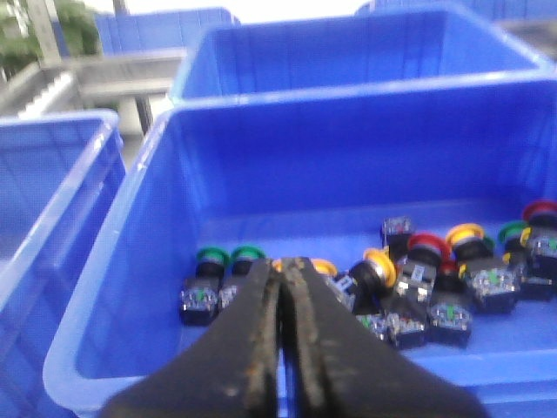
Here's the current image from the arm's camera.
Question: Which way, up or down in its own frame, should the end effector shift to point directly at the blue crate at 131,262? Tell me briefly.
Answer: You'd move down.

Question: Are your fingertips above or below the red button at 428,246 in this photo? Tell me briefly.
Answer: The fingertips appear below the red button at 428,246 in the photo.

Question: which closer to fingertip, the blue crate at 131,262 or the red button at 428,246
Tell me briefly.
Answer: the blue crate

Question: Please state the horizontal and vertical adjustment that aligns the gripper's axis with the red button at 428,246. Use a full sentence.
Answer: The gripper should go 14.3 cm to the right and 11.6 cm down.

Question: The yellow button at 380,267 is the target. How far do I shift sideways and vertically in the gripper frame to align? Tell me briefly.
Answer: It's 9.5 cm to the right and 12.7 cm down.

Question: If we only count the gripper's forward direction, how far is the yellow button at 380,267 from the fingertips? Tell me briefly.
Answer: It's 23.8 cm.

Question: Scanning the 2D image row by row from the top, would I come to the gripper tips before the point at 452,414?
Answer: Yes.

